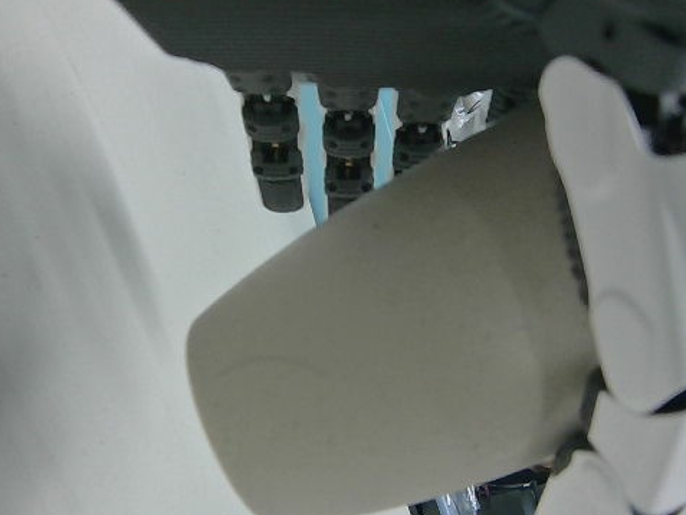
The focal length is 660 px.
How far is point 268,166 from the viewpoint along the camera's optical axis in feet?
0.64

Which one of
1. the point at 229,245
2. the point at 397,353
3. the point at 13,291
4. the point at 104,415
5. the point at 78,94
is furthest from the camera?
the point at 229,245

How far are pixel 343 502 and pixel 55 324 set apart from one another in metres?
0.14

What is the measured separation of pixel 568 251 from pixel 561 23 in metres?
0.04

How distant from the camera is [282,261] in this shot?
12.9cm

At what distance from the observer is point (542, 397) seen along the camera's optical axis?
0.11 metres

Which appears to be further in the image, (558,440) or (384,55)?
(558,440)

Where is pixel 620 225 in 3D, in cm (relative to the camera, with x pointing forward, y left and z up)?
(7.8, -3.3, 0.4)

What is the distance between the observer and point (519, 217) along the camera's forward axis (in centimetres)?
10.8

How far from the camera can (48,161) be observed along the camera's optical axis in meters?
0.24

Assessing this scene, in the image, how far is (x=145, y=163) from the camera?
1.029 ft

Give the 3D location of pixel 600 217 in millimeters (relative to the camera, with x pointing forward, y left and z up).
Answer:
(81, -31, 5)

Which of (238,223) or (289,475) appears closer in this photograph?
(289,475)

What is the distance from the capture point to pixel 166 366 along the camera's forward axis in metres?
0.28

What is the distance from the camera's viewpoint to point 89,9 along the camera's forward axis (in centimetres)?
30.0

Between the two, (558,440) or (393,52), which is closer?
(393,52)

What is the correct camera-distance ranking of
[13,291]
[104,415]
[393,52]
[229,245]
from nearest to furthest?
[393,52] < [13,291] < [104,415] < [229,245]

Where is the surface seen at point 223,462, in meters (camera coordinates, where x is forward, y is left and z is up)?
(0.127, 0.023, -0.039)

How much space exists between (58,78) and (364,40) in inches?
8.25

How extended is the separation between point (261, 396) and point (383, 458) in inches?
0.98

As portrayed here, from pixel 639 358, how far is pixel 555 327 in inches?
0.89

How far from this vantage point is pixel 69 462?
212 millimetres
